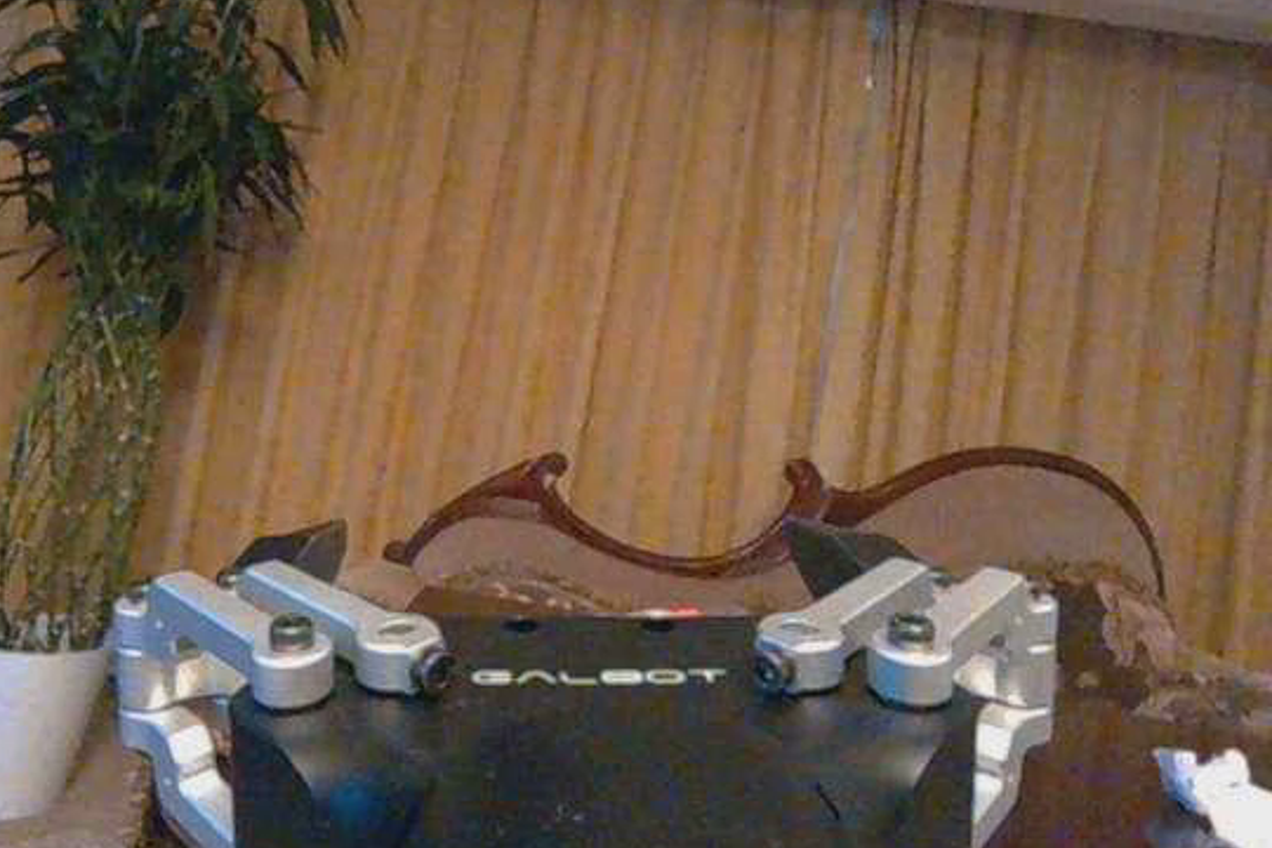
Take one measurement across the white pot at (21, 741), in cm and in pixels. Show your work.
Actual size ~ 34.0 cm
Edge pixels: (16, 817), (29, 653)
Size in the image = sqrt((29 - 16)**2 + (817 - 653)**2) = 165 px
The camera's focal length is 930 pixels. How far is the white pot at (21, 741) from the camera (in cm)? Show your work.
Distance from the camera = focal length * actual size / size in the image = 930 * 34.0 / 165 = 191.6 cm
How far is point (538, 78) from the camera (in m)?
2.72
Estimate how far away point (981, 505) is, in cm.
201.4
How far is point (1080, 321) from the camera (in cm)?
260.5
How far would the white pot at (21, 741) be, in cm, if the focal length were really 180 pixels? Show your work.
Distance from the camera = focal length * actual size / size in the image = 180 * 34.0 / 165 = 37.1 cm
